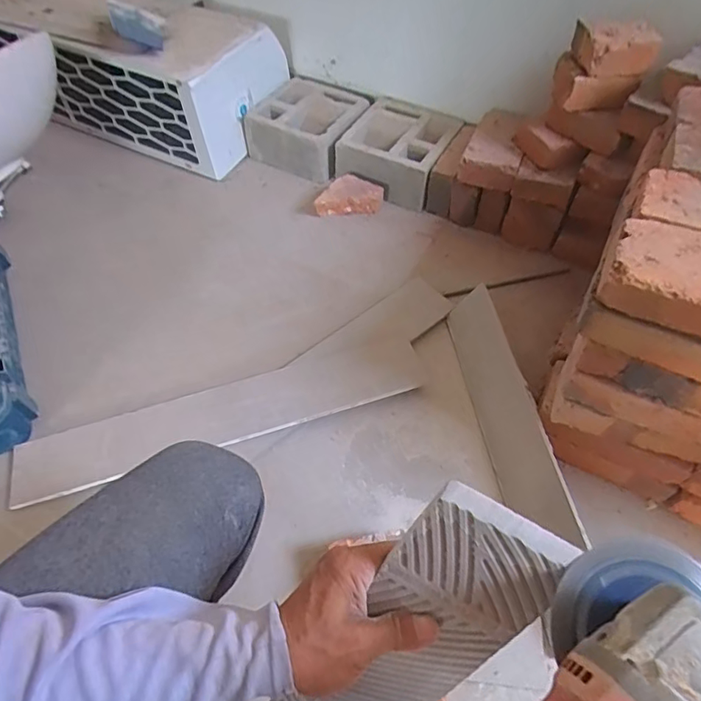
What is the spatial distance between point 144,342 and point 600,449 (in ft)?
2.543

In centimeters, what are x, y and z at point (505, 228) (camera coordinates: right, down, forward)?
(30.1, -23.6, 98.8)

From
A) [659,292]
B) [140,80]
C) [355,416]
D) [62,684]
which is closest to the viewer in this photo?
[62,684]

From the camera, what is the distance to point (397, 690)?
15.14 inches

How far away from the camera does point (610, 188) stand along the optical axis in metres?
0.838

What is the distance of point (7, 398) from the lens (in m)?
0.682

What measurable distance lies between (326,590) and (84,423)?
55.4 cm

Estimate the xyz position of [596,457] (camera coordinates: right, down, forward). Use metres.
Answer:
(0.330, 0.144, 0.683)

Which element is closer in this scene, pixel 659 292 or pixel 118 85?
pixel 659 292

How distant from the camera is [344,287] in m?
0.963

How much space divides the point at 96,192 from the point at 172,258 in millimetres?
200

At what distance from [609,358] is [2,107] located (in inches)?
37.83

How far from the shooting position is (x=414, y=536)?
314 mm

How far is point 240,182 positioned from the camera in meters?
1.096

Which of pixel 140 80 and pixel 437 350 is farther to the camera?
pixel 140 80

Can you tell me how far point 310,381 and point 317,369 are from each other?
0.078 feet

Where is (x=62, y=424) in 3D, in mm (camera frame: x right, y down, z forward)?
(-420, 108, 745)

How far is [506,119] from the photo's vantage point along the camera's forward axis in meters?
0.992

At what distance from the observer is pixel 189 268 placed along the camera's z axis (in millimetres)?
1053

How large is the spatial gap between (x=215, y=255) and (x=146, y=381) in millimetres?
289

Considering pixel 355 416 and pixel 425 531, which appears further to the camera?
pixel 355 416

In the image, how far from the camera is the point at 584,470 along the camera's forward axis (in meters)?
0.712

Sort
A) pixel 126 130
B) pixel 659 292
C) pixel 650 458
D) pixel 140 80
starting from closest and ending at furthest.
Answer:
pixel 659 292
pixel 650 458
pixel 140 80
pixel 126 130
